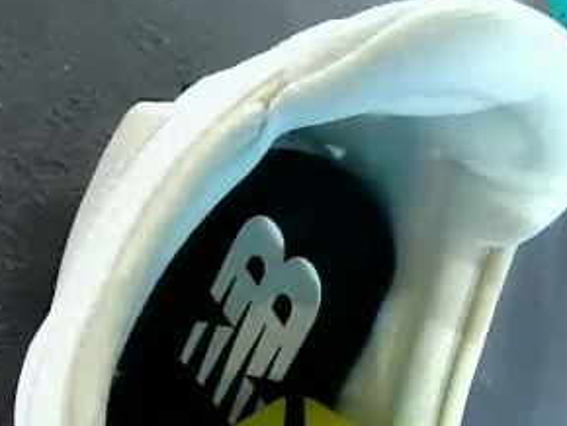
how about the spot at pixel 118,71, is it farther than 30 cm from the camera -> No
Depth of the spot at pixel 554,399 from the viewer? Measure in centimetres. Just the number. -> 25.1
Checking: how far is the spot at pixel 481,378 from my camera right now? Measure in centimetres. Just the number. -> 21.0
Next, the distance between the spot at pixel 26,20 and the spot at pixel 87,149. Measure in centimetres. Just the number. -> 6.5
